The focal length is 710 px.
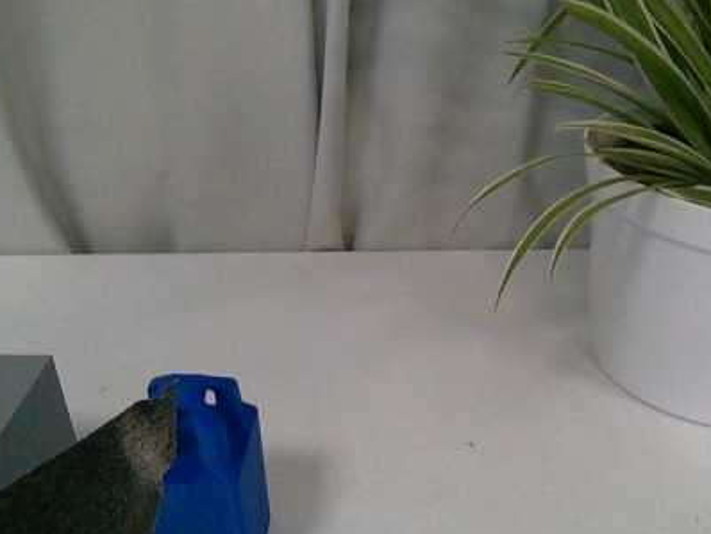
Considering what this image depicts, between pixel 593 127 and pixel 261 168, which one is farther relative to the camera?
pixel 261 168

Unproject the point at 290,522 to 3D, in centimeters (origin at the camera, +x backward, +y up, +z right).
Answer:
(-32.9, -11.9, -3.0)

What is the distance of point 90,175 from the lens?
53.7 centimetres

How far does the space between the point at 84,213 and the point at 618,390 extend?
1.337ft

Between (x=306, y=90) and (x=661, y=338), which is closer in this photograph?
(x=661, y=338)

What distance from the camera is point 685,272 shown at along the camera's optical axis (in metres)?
0.337

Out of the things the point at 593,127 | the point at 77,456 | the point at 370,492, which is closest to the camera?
the point at 77,456

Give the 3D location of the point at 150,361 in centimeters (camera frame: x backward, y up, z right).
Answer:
(-44.5, -5.9, -12.7)

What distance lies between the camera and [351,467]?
1.184 ft

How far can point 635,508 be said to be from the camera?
0.332 meters

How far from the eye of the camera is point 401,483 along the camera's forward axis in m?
0.350

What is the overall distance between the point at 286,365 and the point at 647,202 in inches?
8.99

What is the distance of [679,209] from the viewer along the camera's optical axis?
319 mm

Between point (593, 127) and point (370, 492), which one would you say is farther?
point (593, 127)

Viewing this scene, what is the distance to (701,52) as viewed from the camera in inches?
13.20

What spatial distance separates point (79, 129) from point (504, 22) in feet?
0.997

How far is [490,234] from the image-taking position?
567 millimetres

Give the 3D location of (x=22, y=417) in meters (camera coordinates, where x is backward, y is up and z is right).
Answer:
(-0.283, -0.059, -0.131)

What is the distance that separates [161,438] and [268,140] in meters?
0.425

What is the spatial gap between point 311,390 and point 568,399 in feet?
0.491

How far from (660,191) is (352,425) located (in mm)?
198

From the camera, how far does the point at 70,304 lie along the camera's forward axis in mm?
507

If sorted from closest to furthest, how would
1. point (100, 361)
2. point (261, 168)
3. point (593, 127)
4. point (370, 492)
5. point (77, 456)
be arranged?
point (77, 456) → point (370, 492) → point (593, 127) → point (100, 361) → point (261, 168)
